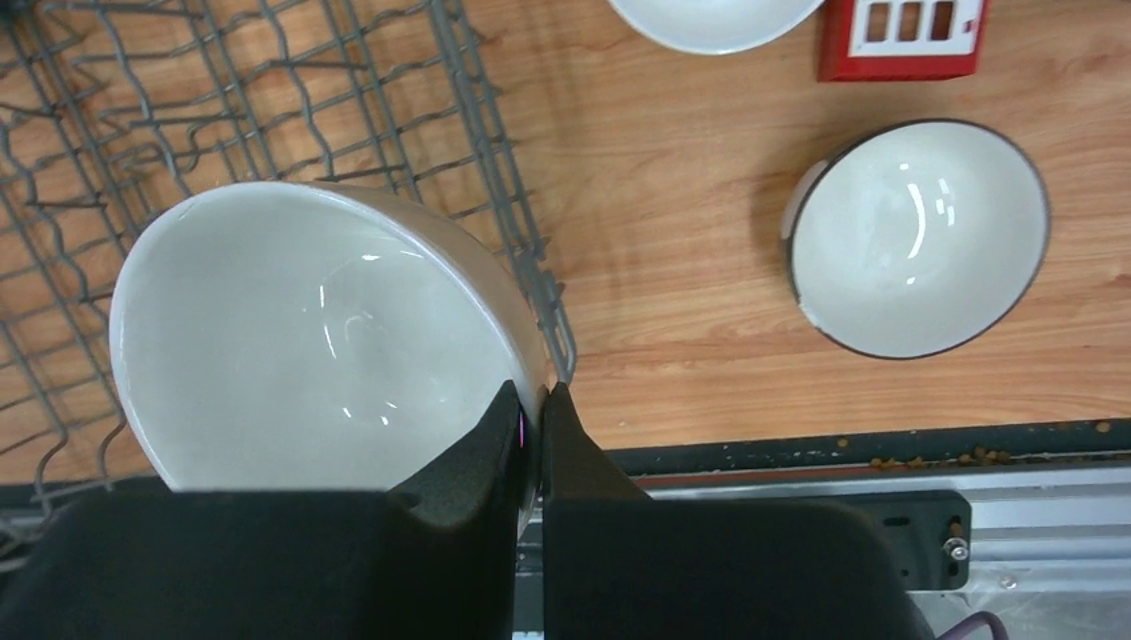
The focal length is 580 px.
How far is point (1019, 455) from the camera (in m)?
0.368
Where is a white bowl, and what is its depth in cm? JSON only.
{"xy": [319, 348], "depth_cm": 18.3}
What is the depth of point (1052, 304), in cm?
32.3
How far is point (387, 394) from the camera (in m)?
0.190
